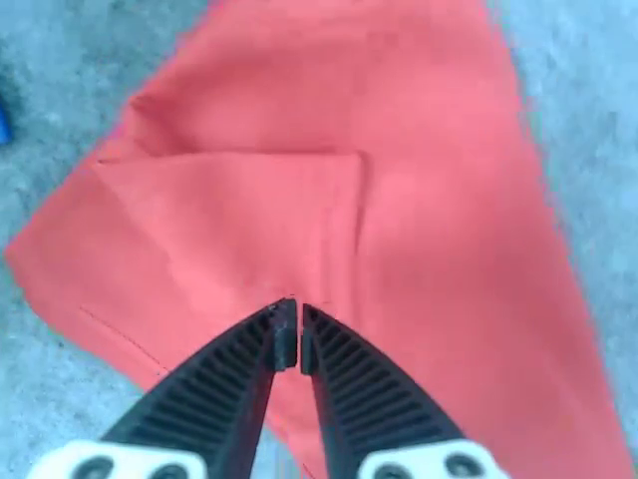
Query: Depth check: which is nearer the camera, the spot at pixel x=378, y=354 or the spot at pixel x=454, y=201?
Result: The spot at pixel x=378, y=354 is in front.
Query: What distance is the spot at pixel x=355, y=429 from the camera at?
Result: Its depth is about 85 mm.
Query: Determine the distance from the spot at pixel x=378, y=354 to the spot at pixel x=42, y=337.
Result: I get 155 mm.
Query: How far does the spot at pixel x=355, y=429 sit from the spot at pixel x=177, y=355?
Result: I get 132 mm.
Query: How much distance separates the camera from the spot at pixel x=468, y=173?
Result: It's about 180 mm away.
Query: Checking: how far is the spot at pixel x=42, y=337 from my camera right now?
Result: 189 mm.
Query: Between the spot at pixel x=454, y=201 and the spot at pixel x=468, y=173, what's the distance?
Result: Somewhere around 12 mm.
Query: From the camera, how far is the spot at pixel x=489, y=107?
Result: The camera is 173 mm from the spot at pixel x=489, y=107.
